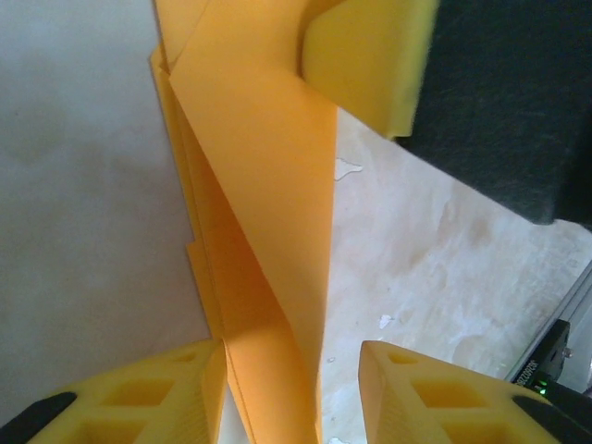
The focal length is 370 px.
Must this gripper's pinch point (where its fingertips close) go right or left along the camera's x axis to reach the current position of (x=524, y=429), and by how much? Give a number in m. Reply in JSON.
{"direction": "right", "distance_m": 0.035}

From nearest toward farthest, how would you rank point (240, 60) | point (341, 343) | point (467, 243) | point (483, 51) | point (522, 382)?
point (483, 51), point (240, 60), point (341, 343), point (467, 243), point (522, 382)

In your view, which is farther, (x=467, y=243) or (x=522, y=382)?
(x=522, y=382)

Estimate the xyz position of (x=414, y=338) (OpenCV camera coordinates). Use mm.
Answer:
(60, 54, 174)

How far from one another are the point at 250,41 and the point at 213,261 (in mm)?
54

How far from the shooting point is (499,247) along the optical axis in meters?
0.219

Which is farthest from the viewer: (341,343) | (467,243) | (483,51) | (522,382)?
(522,382)

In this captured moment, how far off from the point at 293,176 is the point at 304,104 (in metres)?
0.020

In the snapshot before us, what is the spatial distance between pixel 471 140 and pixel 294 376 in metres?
0.086

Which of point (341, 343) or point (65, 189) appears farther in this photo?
point (341, 343)

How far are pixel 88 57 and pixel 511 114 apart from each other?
8.0 cm

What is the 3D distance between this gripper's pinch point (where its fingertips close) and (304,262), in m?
0.029

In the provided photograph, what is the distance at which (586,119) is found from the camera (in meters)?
0.064

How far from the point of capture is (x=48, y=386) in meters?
0.075

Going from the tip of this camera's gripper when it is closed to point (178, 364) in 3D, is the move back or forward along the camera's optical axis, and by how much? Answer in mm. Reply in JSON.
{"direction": "back", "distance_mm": 17}

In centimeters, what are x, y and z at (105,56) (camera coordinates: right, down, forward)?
(-3.5, -3.2, 6.9)

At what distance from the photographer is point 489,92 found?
6.7 centimetres

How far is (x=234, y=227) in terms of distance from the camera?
3.68 inches

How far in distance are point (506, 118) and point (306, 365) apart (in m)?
0.090

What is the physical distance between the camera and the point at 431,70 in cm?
6.9

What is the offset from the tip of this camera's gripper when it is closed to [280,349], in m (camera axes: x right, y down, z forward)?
(-0.004, 0.003, 0.017)

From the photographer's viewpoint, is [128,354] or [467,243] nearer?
[128,354]

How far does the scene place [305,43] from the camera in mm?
93

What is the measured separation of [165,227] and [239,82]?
3.8 centimetres

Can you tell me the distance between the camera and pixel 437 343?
0.190 metres

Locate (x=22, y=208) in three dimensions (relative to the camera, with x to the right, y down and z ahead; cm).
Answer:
(-4.9, -0.3, 6.6)

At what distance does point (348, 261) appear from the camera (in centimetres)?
12.9
